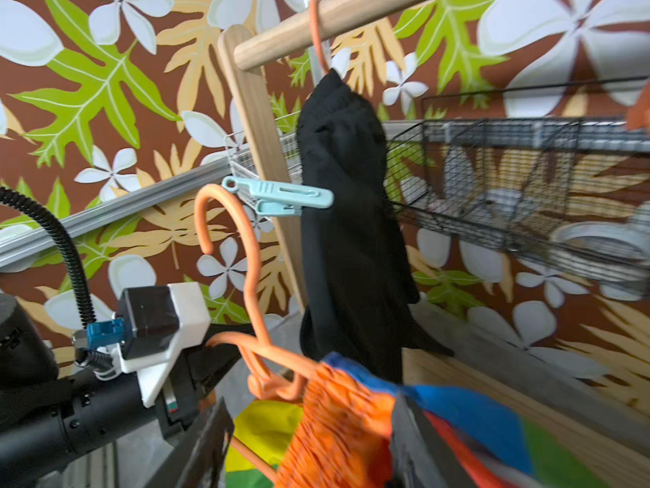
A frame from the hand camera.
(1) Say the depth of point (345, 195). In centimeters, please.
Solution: 24.1 centimeters
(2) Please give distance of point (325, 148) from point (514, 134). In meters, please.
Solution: 0.337 meters
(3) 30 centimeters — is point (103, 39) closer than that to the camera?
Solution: no
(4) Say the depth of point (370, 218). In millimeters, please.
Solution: 296 millimeters
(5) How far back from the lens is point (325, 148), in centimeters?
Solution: 24.0 centimeters
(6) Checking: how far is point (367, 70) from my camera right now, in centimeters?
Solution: 62.7 centimeters
